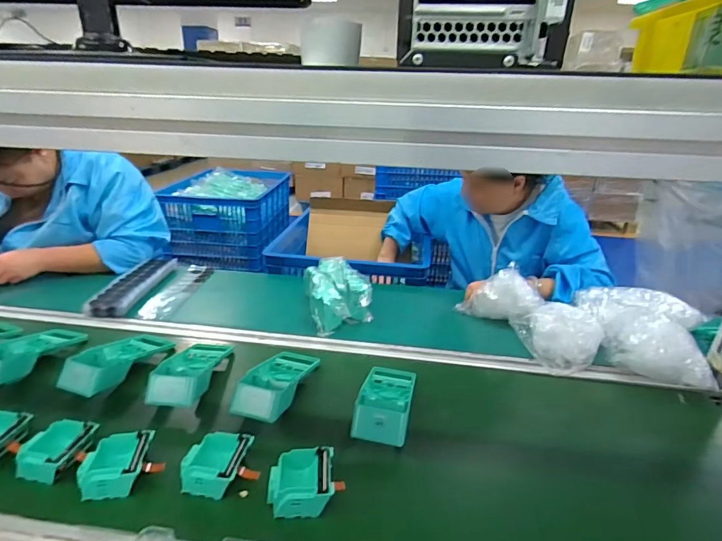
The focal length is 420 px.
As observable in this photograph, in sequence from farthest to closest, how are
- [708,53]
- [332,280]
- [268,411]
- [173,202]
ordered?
[173,202] > [332,280] > [268,411] > [708,53]

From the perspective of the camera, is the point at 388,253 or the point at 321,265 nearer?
the point at 321,265

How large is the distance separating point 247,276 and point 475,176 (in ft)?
2.270

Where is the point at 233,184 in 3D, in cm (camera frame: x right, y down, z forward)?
(-70.8, -48.1, 235.9)

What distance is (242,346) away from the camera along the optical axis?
35.30 inches

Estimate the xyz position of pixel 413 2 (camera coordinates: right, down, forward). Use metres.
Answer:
(0.032, -0.163, 0.257)

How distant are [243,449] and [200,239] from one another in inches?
61.58

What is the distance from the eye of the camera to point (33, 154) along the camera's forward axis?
1099mm

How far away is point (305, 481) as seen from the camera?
562 millimetres

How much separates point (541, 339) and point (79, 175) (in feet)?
4.090

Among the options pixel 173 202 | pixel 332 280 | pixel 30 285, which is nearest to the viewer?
pixel 332 280

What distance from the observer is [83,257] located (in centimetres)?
113.6

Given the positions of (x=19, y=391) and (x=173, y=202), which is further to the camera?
(x=173, y=202)

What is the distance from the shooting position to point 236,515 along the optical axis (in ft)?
1.738

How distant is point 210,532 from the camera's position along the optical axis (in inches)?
20.27

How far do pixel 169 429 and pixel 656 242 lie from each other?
252.5cm

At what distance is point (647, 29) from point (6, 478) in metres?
1.049

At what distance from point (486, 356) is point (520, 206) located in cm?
49.7

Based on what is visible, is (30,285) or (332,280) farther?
(30,285)

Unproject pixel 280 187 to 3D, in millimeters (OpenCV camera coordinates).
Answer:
(-447, -462, 2349)

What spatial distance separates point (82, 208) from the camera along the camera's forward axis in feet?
3.783

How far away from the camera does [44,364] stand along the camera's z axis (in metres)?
0.795

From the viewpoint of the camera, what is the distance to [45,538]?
19.15 inches
